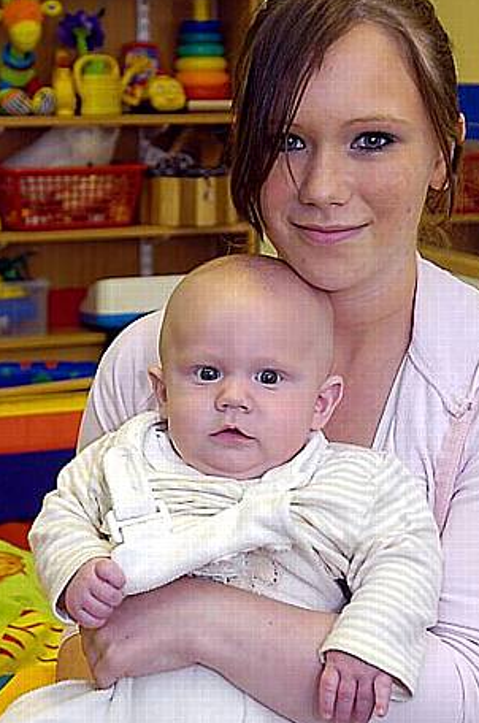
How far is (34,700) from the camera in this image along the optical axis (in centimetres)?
106

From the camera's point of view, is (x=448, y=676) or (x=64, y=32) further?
(x=64, y=32)

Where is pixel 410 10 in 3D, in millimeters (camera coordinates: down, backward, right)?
(-290, -1163, 141)

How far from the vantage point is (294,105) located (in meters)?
1.12

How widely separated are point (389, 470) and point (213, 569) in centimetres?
15

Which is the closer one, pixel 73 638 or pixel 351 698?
pixel 351 698

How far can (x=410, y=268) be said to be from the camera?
122 centimetres

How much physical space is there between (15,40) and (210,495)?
2865 mm

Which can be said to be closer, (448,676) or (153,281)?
(448,676)

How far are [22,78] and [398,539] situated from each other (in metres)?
2.97

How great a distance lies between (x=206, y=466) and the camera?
3.47 feet

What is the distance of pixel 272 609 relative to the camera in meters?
1.02

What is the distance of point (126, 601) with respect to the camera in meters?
1.05

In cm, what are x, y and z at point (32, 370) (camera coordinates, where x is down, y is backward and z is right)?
(2, -367, -54)

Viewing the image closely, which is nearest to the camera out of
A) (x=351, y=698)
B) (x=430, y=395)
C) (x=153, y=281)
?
(x=351, y=698)

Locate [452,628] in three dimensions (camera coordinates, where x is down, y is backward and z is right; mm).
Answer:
(201, -1054, 160)

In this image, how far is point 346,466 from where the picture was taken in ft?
3.47

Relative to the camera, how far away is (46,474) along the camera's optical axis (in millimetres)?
3064

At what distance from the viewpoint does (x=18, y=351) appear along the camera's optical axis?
12.6 feet

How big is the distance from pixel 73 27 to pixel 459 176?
2719mm

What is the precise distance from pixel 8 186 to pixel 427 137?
107 inches

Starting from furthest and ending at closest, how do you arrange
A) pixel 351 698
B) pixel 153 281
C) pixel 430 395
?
pixel 153 281 → pixel 430 395 → pixel 351 698

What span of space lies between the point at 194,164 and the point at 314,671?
314 cm
